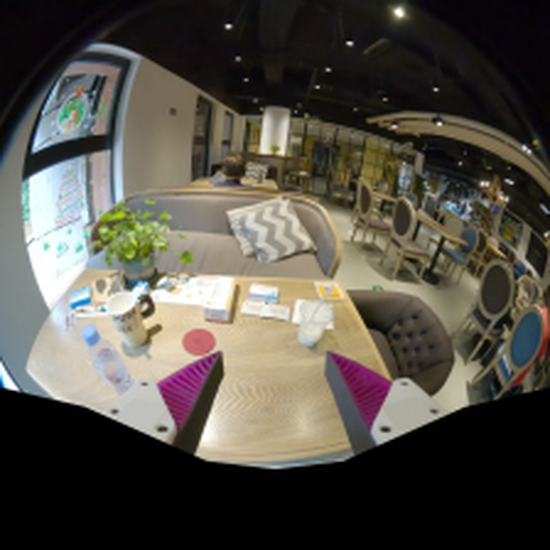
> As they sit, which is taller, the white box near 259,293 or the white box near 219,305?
white box near 219,305
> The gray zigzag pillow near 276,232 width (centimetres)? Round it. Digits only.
33
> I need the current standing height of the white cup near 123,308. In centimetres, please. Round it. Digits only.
13
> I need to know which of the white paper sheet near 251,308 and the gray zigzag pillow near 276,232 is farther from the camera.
gray zigzag pillow
